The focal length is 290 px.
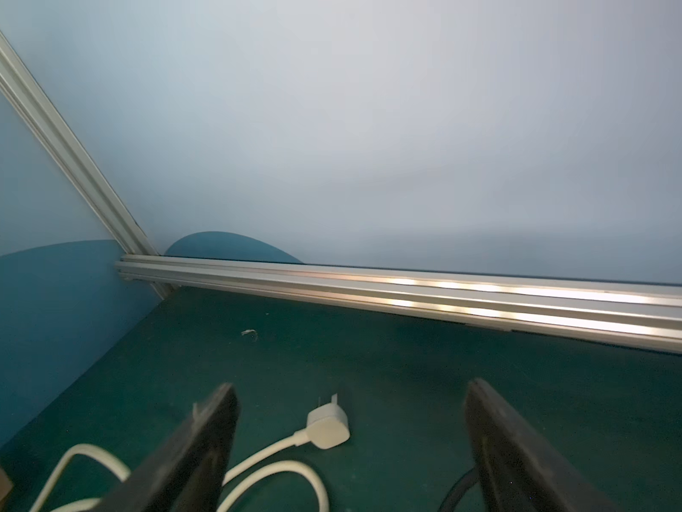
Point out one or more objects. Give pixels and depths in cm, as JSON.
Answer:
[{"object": "white plug", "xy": [327, 429], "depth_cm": 27.3}]

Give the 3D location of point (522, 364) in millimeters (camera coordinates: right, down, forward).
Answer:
(180, 99, 286)

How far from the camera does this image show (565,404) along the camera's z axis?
0.250 metres

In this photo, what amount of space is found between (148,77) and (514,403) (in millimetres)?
520

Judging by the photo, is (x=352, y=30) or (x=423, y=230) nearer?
(x=352, y=30)

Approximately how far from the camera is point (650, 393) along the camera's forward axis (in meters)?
0.238

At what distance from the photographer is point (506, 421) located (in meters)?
0.072

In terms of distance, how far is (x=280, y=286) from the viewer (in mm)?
369

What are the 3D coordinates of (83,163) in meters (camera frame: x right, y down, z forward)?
(-0.428, -0.145, 0.476)

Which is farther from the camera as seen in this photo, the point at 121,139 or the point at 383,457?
the point at 121,139

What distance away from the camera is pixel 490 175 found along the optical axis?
0.251 metres

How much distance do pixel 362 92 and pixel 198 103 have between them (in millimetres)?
211

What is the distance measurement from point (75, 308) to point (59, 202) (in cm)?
16.7

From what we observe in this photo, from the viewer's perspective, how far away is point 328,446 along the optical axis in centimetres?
27.9

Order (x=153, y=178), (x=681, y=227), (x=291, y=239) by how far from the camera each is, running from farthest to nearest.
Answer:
(x=153, y=178) > (x=291, y=239) > (x=681, y=227)

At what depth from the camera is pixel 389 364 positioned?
0.329 meters

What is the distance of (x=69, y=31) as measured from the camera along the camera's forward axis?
35.8 centimetres

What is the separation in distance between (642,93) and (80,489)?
1.967 feet
